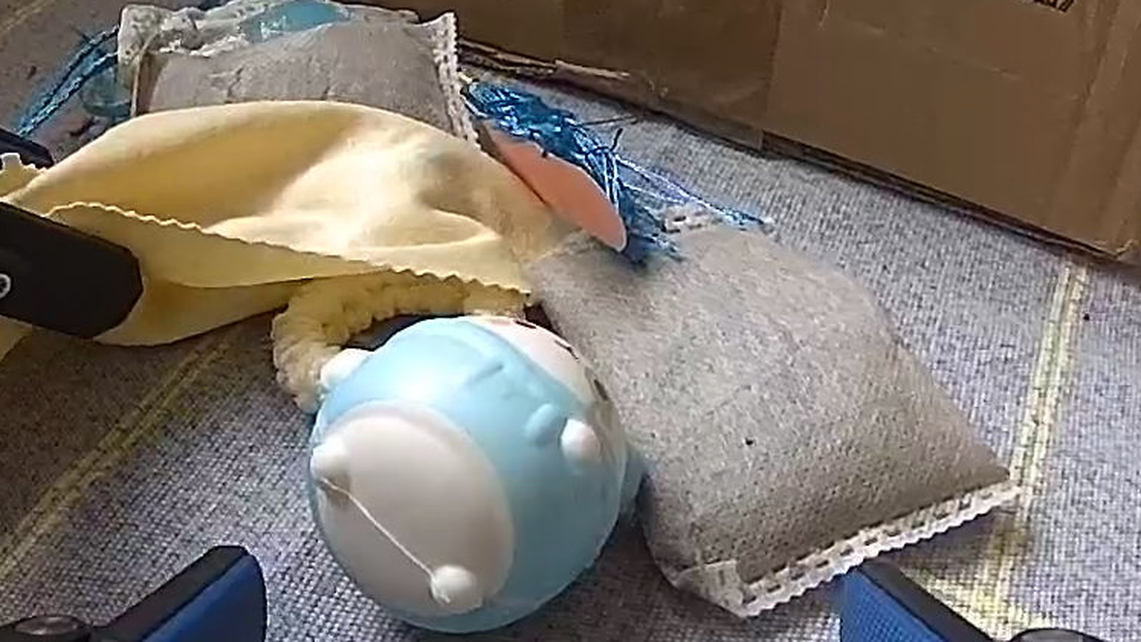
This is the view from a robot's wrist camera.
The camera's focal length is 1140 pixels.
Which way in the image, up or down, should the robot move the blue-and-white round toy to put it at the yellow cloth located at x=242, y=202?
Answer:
up
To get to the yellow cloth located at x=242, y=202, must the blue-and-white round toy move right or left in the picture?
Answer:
left
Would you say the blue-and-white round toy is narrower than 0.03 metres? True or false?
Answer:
False
